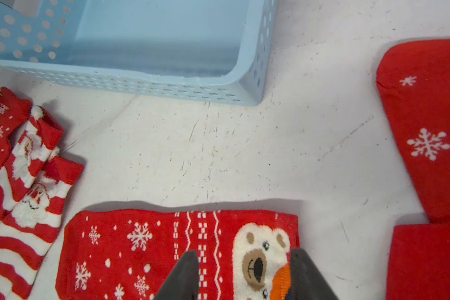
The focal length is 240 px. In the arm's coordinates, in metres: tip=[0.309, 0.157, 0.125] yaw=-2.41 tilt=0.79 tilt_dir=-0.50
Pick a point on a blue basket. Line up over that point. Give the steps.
Blue basket: at (154, 19)
Spot straight below the gripper: (281, 233)
Gap right in the image ≈ -0.145 m
Gap up in the image ≈ 0.215 m
Image right, in the arm's axes = (cos(yaw), sin(yaw)) = (cos(-2.41), sin(-2.41)) = (-0.744, -0.668)
Image up, in the arm's axes = (-sin(yaw), cos(yaw)) = (0.668, -0.744)
Move = gap right × image right + gap up × image up = -0.145 × (-0.744, -0.668) + 0.215 × (0.668, -0.744) = (0.252, -0.063) m
Target = tip + move = (0.309, 0.157) + (0.252, -0.063) = (0.561, 0.094) m
Length of the move = √(0.252² + (-0.063)²) = 0.260 m
Lined up before moving (within 0.02 m)? 0.260 ≥ 0.02, so no
